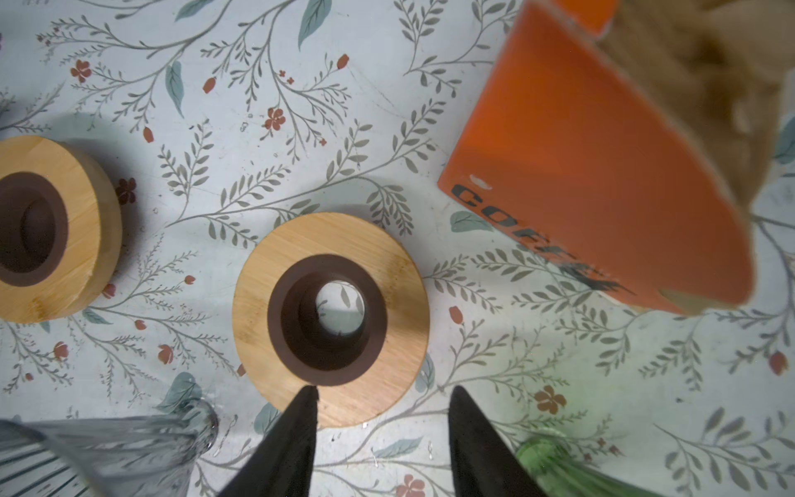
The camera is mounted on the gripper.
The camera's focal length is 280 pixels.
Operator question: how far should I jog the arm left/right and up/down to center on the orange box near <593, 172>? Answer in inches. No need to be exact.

2 inches right; 3 inches up.

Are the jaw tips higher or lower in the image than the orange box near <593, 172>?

Lower.

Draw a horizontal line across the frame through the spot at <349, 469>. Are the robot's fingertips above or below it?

Above.

